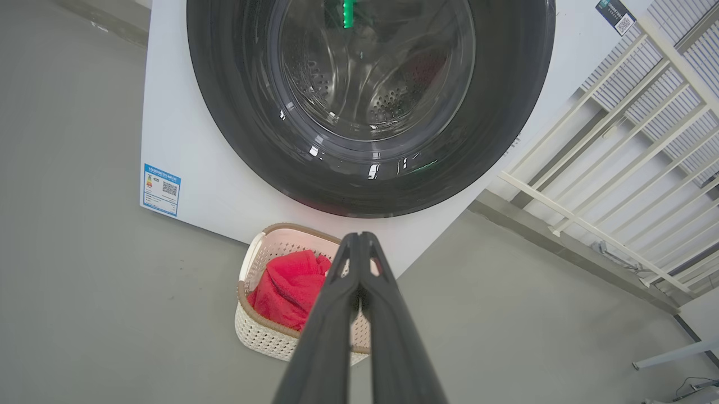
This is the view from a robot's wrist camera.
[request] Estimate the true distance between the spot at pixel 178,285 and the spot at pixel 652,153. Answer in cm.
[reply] 217.9
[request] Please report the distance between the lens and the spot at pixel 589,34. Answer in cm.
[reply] 38.6
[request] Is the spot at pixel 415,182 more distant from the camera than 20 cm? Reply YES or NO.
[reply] YES
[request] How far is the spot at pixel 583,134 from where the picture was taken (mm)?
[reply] 1553
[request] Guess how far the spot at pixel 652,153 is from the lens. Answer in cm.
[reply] 140.8
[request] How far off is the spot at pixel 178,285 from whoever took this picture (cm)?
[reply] 53.2
